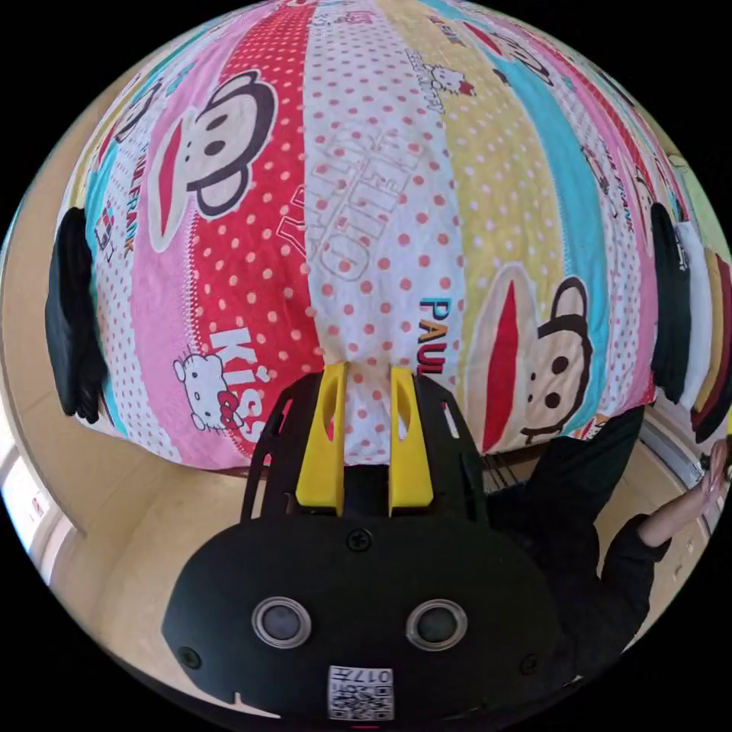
How far do you reckon the spot at (192,458) is from the spot at (424,564) in cm? Just the number.
28.2

Give me the range from the camera to the spot at (390,357). In cm, please. Just the number.
15.8

Say which is nearer to the lens: the spot at (424,564) or the spot at (192,458).
spot at (424,564)

